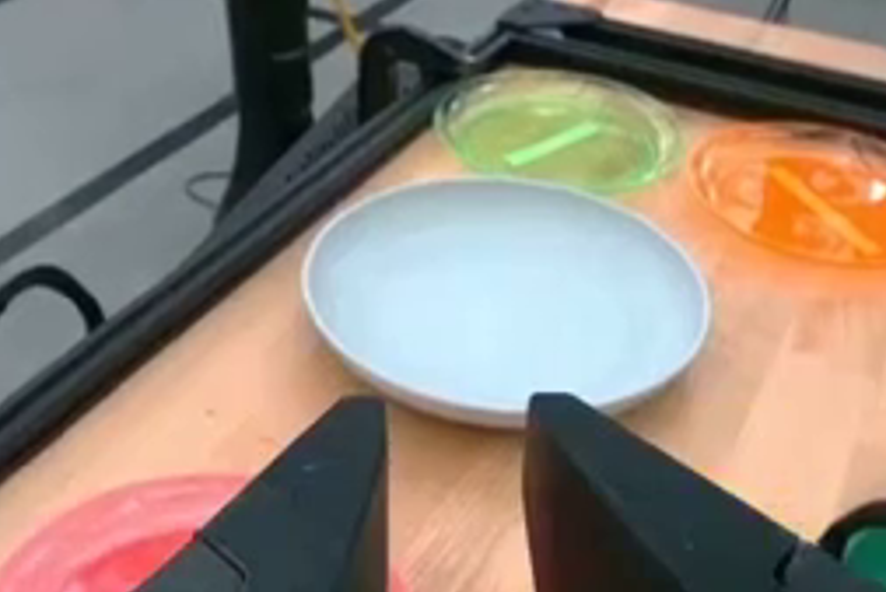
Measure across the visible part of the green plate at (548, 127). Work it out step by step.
True span ≈ 15.3 cm
Edges: (439, 109), (677, 149)
Apparent span = √((677 − 439)² + (149 − 109)²) = 241 px
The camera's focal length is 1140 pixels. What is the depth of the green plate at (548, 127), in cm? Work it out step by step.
Distance from the camera = focal length × true span / apparent span = 1140 × 15.3 / 241 = 72.4 cm
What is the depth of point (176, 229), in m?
2.188
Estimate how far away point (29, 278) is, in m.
1.554
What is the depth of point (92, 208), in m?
2.248
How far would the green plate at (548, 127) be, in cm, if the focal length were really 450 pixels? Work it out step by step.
Distance from the camera = focal length × true span / apparent span = 450 × 15.3 / 241 = 28.6 cm
